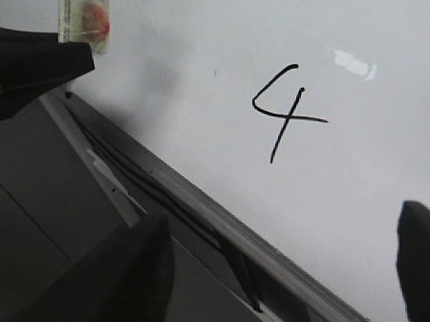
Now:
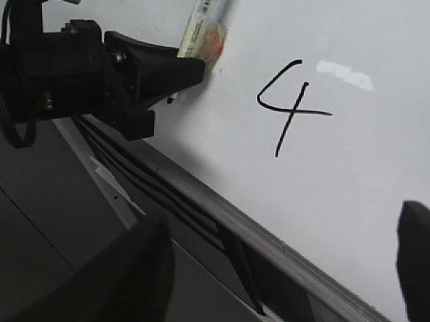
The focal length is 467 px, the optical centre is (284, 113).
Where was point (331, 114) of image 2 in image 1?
[326, 121]
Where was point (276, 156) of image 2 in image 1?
[271, 162]
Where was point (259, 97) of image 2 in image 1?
[254, 102]
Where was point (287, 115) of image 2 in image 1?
[282, 120]
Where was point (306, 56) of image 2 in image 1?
[301, 61]
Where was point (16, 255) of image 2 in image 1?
[15, 247]
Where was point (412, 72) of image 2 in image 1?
[409, 81]
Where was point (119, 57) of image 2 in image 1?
moved
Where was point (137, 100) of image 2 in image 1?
moved
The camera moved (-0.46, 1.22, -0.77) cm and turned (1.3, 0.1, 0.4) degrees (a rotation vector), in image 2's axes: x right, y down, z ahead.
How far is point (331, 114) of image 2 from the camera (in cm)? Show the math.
In image 1: (326, 121)
Lens distortion: small
Without the rotation = (326, 121) rotated by (-1.3, -0.1, -0.4) degrees = (325, 131)
Disparity in y = 131 − 114 = 17 px
Pixels from centre = 131 − 113 = 18 px
Depth = (focal length × move down − pixels from centre × move ahead) ÷ disparity = (467 × 1.22 − 18 × (-0.77)) ÷ 17 = (569.74 − (-13.86)) ÷ 17 = 583.6 ÷ 17 = 34.3 cm
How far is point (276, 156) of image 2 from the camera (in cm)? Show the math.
In image 1: (271, 162)
Lens distortion: small
Without the rotation = (271, 162) rotated by (-1.3, -0.1, -0.4) degrees = (271, 173)
Disparity in y = 173 − 156 = 17 px
Pixels from centre = 173 − 113 = 60 px
Depth = (focal length × move down − pixels from centre × move ahead) ÷ disparity = (467 × 1.22 − 60 × (-0.77)) ÷ 17 = (569.74 − (-46.2)) ÷ 17 = 615.94 ÷ 17 = 36.2 cm
